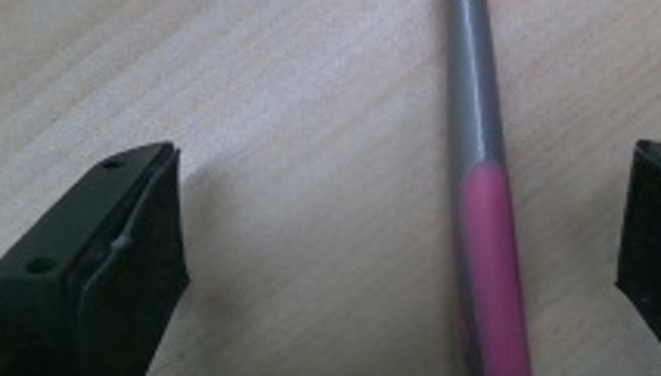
**Question:** Out of the spot at (138, 175) and the spot at (656, 26), which one is the farther away? Reply in plain English.
**Answer:** In this photo, of the spot at (138, 175) and the spot at (656, 26), the more distant one is the spot at (656, 26).

**Question:** How far into the scene is the spot at (584, 275), counting from the camera? (Unit: centimetres) Reply in plain English.
**Answer:** Relative to the camera, the spot at (584, 275) sits at a depth of 11.5 centimeters.

**Question:** What's the camera depth reading for the spot at (616, 327)? (Unit: centimetres) Reply in plain English.
**Answer:** From the viewpoint of this photo, the spot at (616, 327) is 11.4 centimeters away.

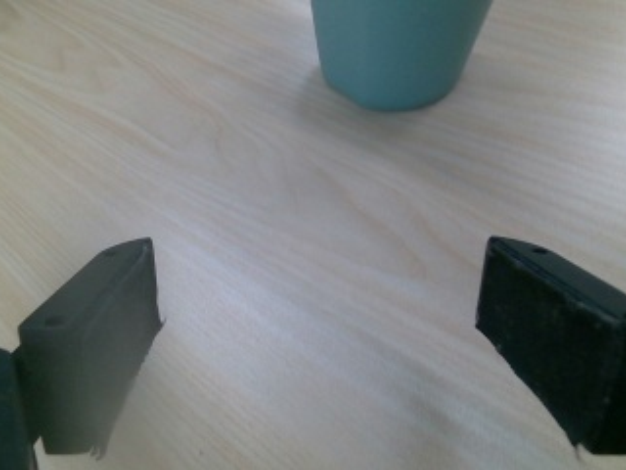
**Question:** Out of the spot at (486, 324) and the spot at (421, 388), which one is the farther away? Reply in plain English.
**Answer:** In this photo, of the spot at (486, 324) and the spot at (421, 388), the more distant one is the spot at (421, 388).

**Question:** How far into the scene is the spot at (343, 67), counting from the camera? (Unit: centimetres) Reply in plain English.
**Answer:** Relative to the camera, the spot at (343, 67) sits at a depth of 20.0 centimeters.

**Question:** What's the camera depth reading for the spot at (419, 308)? (Unit: centimetres) Reply in plain English.
**Answer:** From the viewpoint of this photo, the spot at (419, 308) is 15.5 centimeters away.

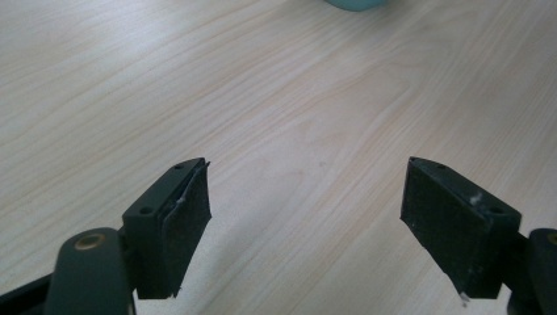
**Question:** Out of the spot at (397, 29) and the spot at (138, 225), which one is the farther away? Reply in plain English.
**Answer:** In this photo, of the spot at (397, 29) and the spot at (138, 225), the more distant one is the spot at (397, 29).

**Question:** How far into the scene is the spot at (368, 188), counting from the camera? (Unit: centimetres) Reply in plain English.
**Answer:** Relative to the camera, the spot at (368, 188) sits at a depth of 17.5 centimeters.

**Question:** What's the camera depth reading for the spot at (202, 293)? (Unit: centimetres) Reply in plain English.
**Answer:** From the viewpoint of this photo, the spot at (202, 293) is 14.0 centimeters away.

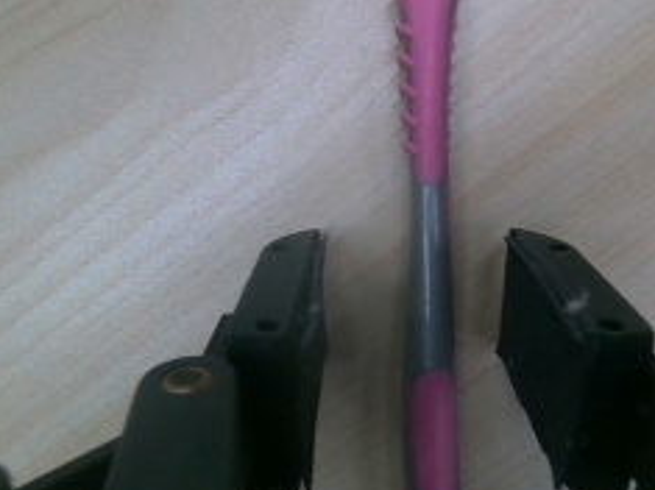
**Question:** Out of the spot at (221, 382) and the spot at (478, 9), which one is the farther away? Reply in plain English.
**Answer:** In this photo, of the spot at (221, 382) and the spot at (478, 9), the more distant one is the spot at (478, 9).

**Question:** How far into the scene is the spot at (280, 460), counting from the camera? (Unit: centimetres) Reply in plain English.
**Answer:** Relative to the camera, the spot at (280, 460) sits at a depth of 7.5 centimeters.

**Question:** What's the camera depth reading for the spot at (464, 23)? (Unit: centimetres) Reply in plain English.
**Answer:** From the viewpoint of this photo, the spot at (464, 23) is 11.0 centimeters away.

